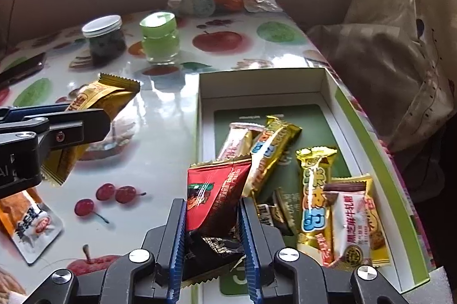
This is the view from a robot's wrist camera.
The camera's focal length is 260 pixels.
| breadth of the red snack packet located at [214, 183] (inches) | 1.0 |
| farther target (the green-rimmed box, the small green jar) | small green jar |
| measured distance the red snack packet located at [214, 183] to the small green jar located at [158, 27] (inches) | 11.2 |
